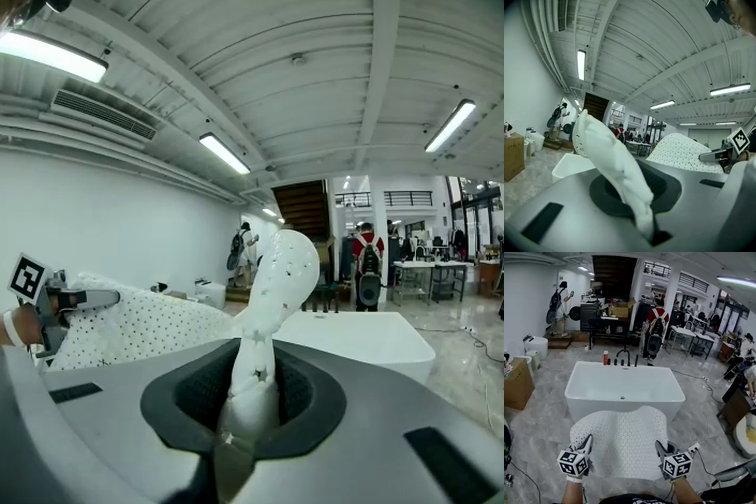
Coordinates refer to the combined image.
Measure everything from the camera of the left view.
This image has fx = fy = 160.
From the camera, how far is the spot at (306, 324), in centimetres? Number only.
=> 119.7
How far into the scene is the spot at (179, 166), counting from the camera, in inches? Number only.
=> 109.1
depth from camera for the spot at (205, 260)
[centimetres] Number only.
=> 355.8
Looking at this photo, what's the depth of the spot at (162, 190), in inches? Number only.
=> 102.7
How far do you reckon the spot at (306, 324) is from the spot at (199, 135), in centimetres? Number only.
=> 264.6
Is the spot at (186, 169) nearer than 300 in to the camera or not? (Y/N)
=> Y
